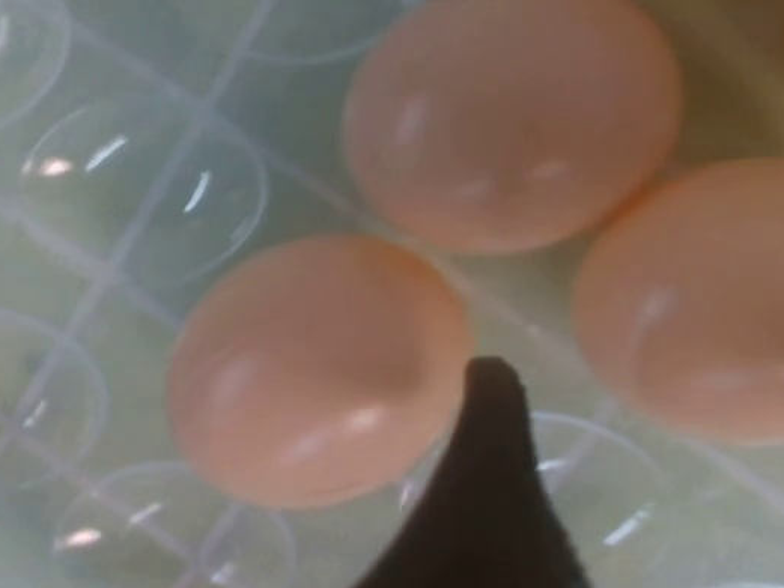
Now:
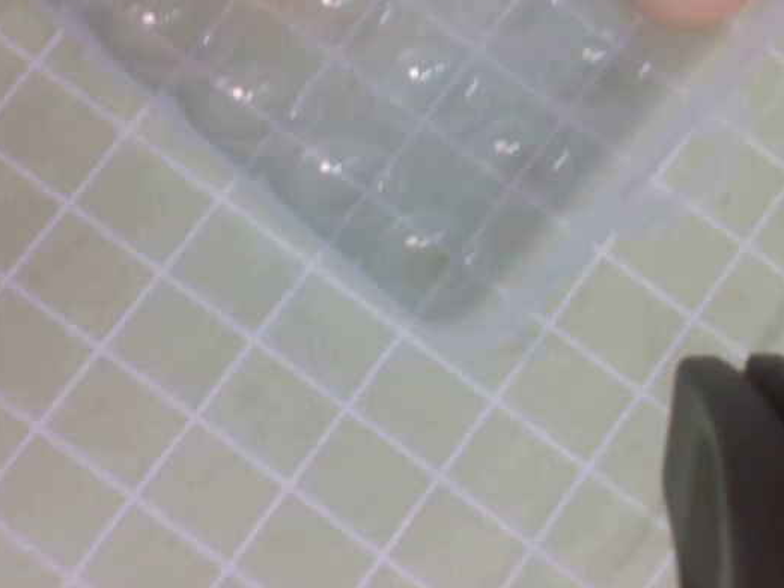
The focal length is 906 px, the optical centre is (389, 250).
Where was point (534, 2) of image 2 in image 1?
out of view
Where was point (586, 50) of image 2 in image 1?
out of view
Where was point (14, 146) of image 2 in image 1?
out of view
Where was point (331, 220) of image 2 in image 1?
out of view
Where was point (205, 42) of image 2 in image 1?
[221, 541]
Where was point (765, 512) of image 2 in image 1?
on the gripper
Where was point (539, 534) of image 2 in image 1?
out of view
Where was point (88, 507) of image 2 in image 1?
out of view
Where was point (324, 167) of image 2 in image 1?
out of view
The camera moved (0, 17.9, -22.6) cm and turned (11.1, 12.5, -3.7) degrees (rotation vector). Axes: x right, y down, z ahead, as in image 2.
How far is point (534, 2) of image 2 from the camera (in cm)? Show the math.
Match in image 1: out of view, so can't triangulate
Depth: about 39.4 cm
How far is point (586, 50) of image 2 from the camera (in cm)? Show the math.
Match in image 1: out of view, so can't triangulate
Depth: about 39.3 cm
